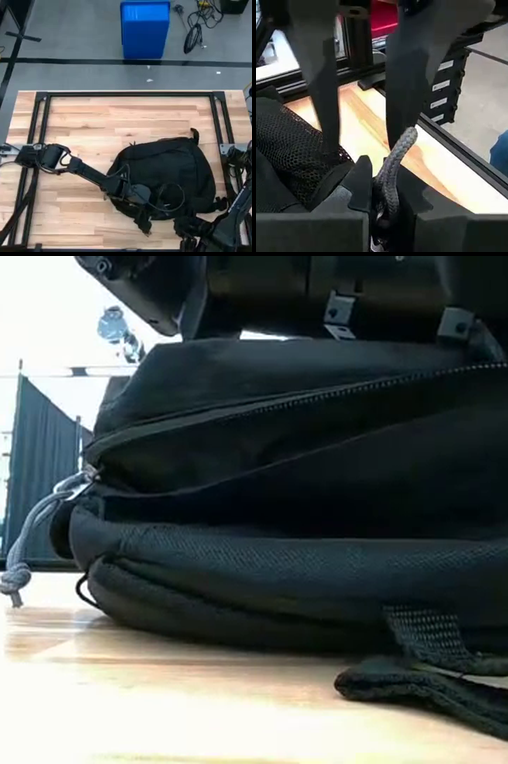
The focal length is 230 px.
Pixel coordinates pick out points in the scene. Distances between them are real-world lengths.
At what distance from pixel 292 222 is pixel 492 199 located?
0.227 metres

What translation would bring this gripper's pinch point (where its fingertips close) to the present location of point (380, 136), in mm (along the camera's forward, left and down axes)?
(193, 0, -6)

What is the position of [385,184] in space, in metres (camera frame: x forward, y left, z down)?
(0.078, -0.001, 0.020)

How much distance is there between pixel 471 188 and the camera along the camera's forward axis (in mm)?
231

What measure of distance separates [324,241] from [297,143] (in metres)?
0.143

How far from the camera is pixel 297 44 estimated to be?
0.097m

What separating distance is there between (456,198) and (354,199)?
7.18 inches

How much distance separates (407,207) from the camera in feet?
0.212

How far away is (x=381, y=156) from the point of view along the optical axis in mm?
271

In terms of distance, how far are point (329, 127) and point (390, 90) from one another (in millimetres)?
47

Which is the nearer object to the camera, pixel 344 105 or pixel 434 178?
pixel 434 178

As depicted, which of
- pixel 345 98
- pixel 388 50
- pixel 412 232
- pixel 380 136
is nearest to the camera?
pixel 412 232

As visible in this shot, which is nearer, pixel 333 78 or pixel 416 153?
pixel 333 78

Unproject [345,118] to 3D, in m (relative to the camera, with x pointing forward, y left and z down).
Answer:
(0.338, 0.056, -0.011)

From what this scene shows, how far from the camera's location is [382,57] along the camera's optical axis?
42.8 cm

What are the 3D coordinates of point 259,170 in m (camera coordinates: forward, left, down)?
(0.153, 0.088, 0.032)

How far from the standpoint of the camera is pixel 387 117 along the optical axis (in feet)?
0.458

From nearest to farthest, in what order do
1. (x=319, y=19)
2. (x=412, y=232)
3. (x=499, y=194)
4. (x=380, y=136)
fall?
(x=412, y=232), (x=319, y=19), (x=499, y=194), (x=380, y=136)

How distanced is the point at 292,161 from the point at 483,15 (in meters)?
0.147

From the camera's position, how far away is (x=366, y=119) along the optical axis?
1.099 ft

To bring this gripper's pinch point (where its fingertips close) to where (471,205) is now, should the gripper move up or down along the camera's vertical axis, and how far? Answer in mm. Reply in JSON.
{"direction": "down", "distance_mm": 53}

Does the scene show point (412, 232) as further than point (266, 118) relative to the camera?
No

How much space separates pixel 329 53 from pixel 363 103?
266 mm

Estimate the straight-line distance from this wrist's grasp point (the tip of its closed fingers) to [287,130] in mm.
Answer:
96

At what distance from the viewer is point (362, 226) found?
3.4cm

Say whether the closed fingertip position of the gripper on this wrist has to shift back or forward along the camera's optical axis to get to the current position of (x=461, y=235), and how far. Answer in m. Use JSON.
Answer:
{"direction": "back", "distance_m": 0.071}

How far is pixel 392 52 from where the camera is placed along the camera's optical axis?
0.143 meters
